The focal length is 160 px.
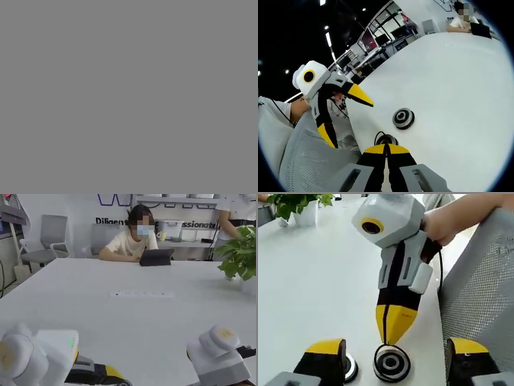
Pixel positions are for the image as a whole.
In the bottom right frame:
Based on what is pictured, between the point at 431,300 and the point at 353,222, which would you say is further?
the point at 431,300

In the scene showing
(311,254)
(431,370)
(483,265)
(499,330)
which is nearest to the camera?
(499,330)

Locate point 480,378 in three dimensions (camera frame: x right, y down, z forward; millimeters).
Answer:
(42, 44, 58)

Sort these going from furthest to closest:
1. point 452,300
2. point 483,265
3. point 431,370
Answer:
point 452,300 → point 483,265 → point 431,370

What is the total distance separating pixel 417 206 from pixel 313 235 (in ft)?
1.827

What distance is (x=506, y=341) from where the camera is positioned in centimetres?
13.9

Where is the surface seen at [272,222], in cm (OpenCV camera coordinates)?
(-90.9, -47.4, 93.8)

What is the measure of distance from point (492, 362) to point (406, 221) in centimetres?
15.4

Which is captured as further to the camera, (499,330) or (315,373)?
(499,330)

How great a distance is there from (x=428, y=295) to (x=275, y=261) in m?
0.466

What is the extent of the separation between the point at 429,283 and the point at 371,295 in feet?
0.409

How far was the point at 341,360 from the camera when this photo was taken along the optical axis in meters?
0.089

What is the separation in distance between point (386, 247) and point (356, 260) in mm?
206

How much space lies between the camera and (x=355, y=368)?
17.8cm

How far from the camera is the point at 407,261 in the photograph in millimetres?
180

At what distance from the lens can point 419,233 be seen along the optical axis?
0.173 m

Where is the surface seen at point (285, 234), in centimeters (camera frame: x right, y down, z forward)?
(-49.7, -24.5, 63.9)

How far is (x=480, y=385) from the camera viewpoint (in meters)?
0.053

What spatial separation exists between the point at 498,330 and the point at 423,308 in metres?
0.137

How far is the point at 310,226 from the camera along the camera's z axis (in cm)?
71.8

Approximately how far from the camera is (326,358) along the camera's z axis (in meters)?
0.087

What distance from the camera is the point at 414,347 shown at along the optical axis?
214mm

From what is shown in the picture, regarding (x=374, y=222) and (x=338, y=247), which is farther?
(x=338, y=247)
